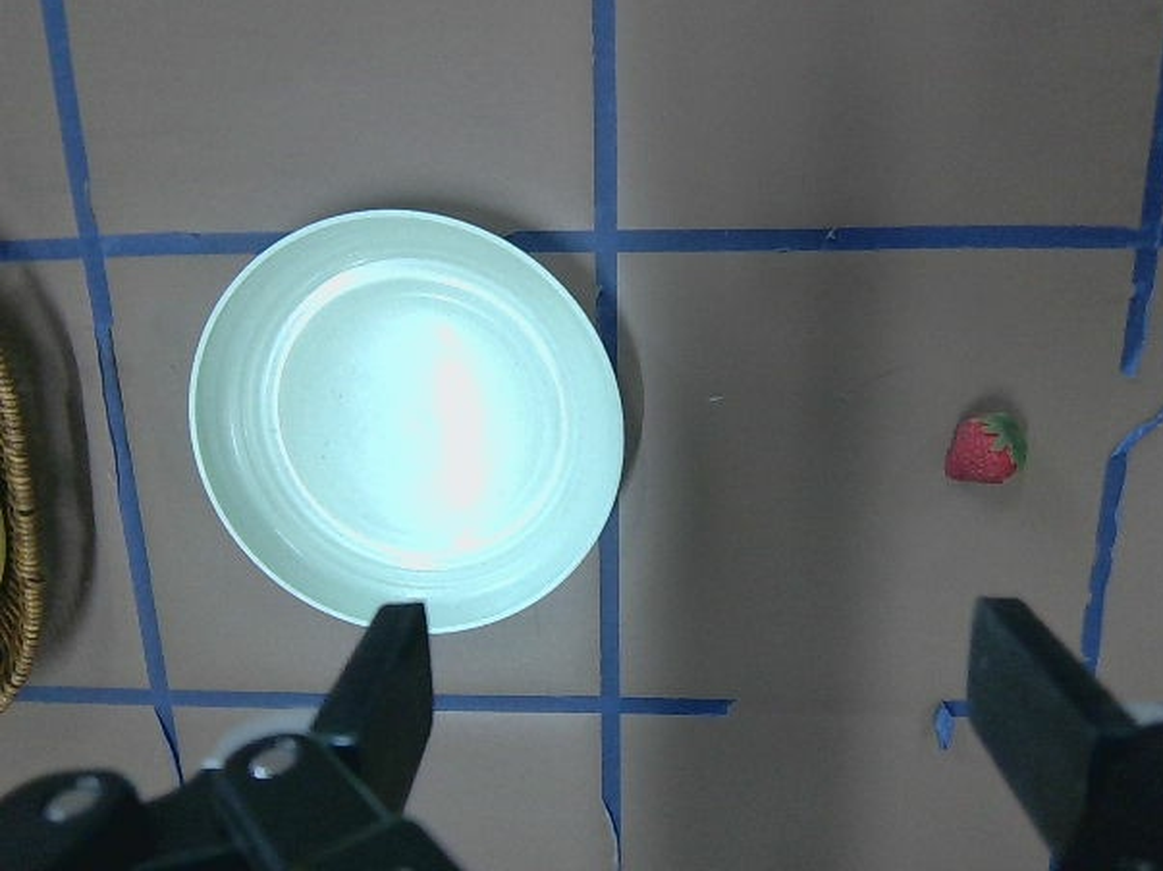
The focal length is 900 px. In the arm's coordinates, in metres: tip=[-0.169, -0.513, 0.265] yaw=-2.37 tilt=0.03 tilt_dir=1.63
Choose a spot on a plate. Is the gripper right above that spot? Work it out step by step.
Plate: pixel (405, 407)
Going straight down, the gripper lands at: (683, 357)
Gap right in the picture ≈ -0.128 m
Gap up in the picture ≈ -0.022 m
Picture right, in the arm's axes = (cos(yaw), sin(yaw)) = (cos(-2.37), sin(-2.37)) = (-0.717, -0.697)
Picture up, in the arm's axes = (-sin(yaw), cos(yaw)) = (0.697, -0.717)
Move = gap right × picture right + gap up × picture up = -0.128 × (-0.717, -0.697) + (-0.022) × (0.697, -0.717) = (0.076, 0.105) m
New position = tip + move = (-0.169, -0.513) + (0.076, 0.105) = (-0.093, -0.408) m
Length of the move = √(0.076² + 0.105²) = 0.130 m
Lined up (within 0.02 m)? 0.130 ≥ 0.02, so no
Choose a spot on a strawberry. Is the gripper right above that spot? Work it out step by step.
Strawberry: pixel (988, 451)
Going straight down, the gripper lands at: (683, 357)
Gap right in the picture ≈ 0.132 m
Gap up in the picture ≈ -0.036 m
Picture right, in the arm's axes = (cos(yaw), sin(yaw)) = (cos(-2.37), sin(-2.37)) = (-0.717, -0.697)
Picture up, in the arm's axes = (-sin(yaw), cos(yaw)) = (0.697, -0.717)
Move = gap right × picture right + gap up × picture up = 0.132 × (-0.717, -0.697) + (-0.036) × (0.697, -0.717) = (-0.120, -0.066) m
New position = tip + move = (-0.169, -0.513) + (-0.120, -0.066) = (-0.289, -0.579) m
Length of the move = √((-0.120)² + (-0.066)²) = 0.137 m
Lined up (within 0.02 m)? 0.137 ≥ 0.02, so no
